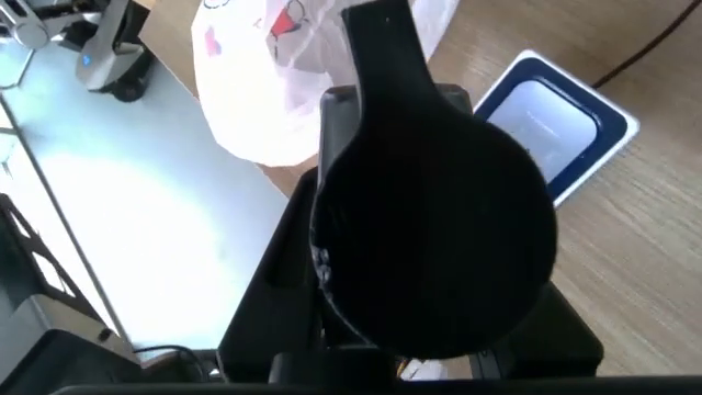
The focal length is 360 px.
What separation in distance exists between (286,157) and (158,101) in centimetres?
164.5

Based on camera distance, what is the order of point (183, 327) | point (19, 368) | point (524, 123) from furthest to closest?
point (183, 327) → point (19, 368) → point (524, 123)

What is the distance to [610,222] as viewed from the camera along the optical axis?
274 mm

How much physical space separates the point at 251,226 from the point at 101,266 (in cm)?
93.0

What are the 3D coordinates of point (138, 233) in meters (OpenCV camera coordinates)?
(-0.988, 0.173, 1.658)

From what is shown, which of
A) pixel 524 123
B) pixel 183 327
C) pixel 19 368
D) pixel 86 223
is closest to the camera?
pixel 524 123

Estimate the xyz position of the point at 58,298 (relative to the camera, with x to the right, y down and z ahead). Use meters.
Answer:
(-0.314, 0.111, 0.381)

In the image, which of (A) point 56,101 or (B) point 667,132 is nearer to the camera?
(B) point 667,132

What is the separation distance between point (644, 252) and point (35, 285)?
56.4 centimetres

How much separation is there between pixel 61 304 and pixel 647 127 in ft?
1.856

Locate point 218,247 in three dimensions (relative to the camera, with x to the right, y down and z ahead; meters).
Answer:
(-0.537, 0.209, 1.454)

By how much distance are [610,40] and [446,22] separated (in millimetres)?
129

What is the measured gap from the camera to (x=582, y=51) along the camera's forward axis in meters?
0.293

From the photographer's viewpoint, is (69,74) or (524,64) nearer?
(524,64)

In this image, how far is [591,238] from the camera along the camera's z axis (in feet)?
0.914

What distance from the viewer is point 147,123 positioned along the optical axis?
67.43 inches

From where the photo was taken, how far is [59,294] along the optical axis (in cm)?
38.8

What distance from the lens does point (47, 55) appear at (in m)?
2.169

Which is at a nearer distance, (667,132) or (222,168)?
(667,132)

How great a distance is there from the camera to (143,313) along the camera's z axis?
5.207 feet

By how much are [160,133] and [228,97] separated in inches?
61.25

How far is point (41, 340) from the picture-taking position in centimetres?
33.9

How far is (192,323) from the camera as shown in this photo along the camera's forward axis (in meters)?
1.469
